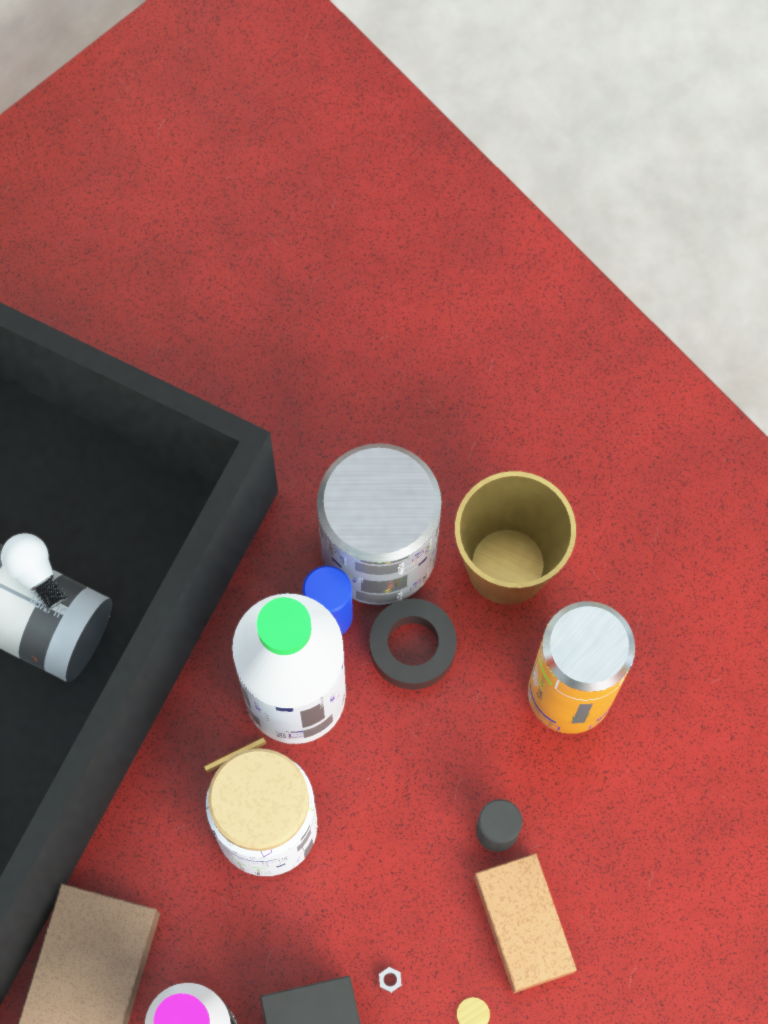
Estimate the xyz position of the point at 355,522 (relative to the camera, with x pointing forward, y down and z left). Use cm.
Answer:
(131.0, 0.6, 1.7)

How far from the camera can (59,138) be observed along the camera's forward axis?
150.1 centimetres

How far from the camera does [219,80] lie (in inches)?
59.63

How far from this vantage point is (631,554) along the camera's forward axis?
141.9 centimetres

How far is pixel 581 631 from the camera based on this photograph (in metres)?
1.27

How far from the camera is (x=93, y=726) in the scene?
49.74 inches

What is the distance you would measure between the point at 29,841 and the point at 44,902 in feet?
0.29

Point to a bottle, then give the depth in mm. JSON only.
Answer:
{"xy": [290, 667], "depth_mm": 1237}

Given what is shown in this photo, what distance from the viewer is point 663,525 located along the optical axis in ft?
4.67

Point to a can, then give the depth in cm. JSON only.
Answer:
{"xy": [380, 521], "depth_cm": 131.0}

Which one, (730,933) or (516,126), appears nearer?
(730,933)

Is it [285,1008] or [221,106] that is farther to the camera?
[221,106]

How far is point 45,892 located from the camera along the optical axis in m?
1.31

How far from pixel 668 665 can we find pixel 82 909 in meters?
0.39

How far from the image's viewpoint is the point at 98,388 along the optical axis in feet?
4.45

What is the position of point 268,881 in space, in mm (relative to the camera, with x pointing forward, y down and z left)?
(1358, 227, 71)

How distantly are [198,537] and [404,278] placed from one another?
10.81 inches

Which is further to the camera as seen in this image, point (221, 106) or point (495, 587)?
point (221, 106)

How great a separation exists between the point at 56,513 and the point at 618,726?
0.38 metres
